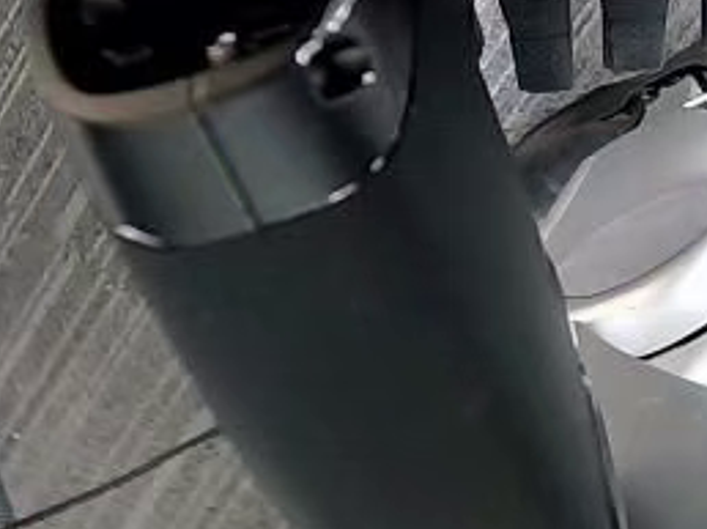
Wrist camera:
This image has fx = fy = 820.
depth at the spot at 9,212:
0.702m.
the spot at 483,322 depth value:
0.079m.
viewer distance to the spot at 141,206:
0.070m.
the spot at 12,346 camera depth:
0.742m.
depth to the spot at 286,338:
0.076m.
